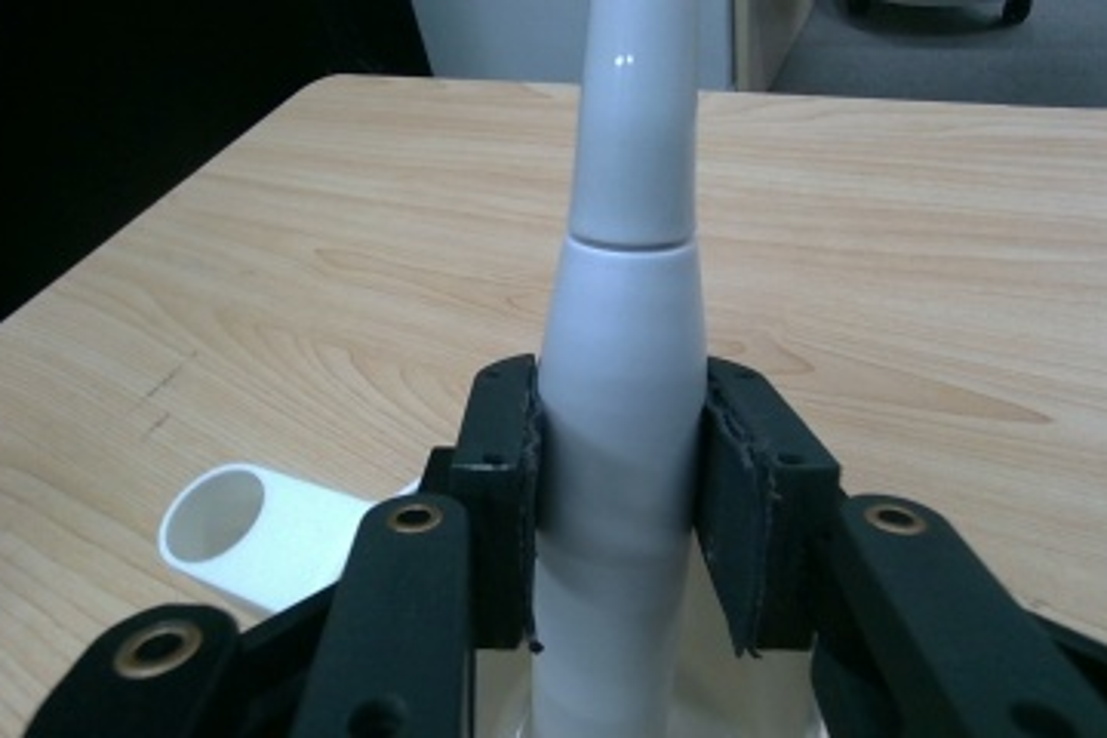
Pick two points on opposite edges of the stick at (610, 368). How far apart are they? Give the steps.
True size ≈ 2.3 cm
Edges: (539, 366), (705, 371)
Size in pixels = sqrt((705 - 539)^2 + (371 - 366)^2) = 166 px
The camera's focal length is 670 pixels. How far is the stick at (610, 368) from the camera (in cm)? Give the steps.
Depth = focal length * true size / size in pixels = 670 * 2.3 / 166 = 9.3 cm
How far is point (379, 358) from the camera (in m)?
0.287
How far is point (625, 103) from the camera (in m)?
0.078
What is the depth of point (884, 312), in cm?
24.7
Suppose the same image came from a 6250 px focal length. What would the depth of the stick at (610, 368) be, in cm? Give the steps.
Depth = focal length * true size / size in pixels = 6250 * 2.3 / 166 = 86.6 cm
